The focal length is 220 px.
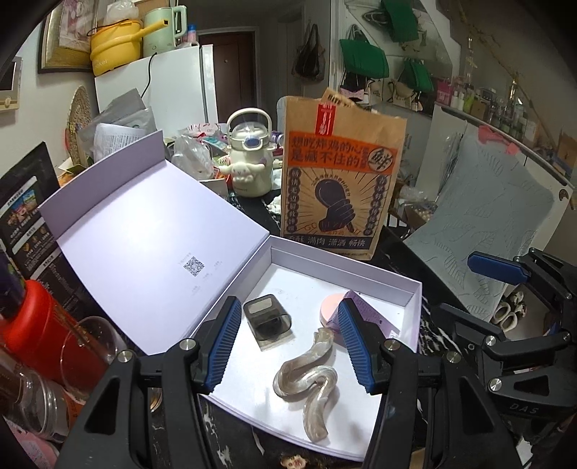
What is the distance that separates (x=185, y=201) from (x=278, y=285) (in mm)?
177

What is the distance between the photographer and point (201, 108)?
2.431 ft

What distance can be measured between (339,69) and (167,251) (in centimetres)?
192.7

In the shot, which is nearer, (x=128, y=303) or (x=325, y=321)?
(x=128, y=303)

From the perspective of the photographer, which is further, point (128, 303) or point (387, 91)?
point (387, 91)

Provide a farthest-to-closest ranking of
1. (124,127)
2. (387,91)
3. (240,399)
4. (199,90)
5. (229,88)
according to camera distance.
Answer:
1. (229,88)
2. (387,91)
3. (199,90)
4. (124,127)
5. (240,399)

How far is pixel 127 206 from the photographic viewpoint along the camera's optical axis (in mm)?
237

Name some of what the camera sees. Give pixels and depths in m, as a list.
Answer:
- wavy hair clip (307, 382): 0.182 m
- open box (414, 299): 0.246 m

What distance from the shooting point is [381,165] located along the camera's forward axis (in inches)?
9.70

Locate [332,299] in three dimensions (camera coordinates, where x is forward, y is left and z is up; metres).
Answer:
(0.270, -0.056, -0.070)

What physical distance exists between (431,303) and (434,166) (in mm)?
1496

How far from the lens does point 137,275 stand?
0.202 metres

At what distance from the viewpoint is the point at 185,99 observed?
2.228 feet

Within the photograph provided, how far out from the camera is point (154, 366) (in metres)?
0.065

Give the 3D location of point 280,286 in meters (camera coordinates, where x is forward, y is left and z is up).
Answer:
(0.311, 0.011, -0.060)

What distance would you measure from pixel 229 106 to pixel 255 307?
3774 mm

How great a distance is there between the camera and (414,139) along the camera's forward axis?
1.699 metres

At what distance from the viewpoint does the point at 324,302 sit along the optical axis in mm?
269
